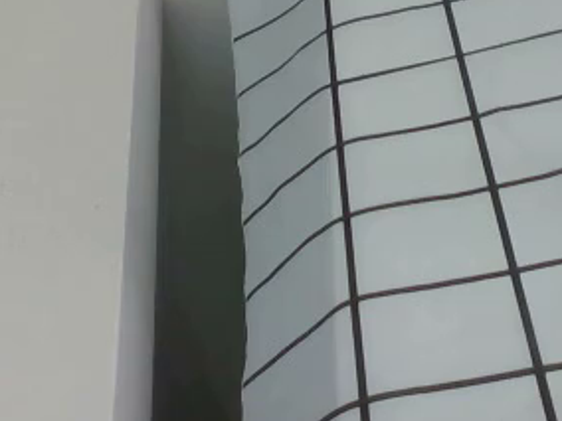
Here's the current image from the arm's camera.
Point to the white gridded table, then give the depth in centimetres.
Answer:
<535, 218>, 39 cm
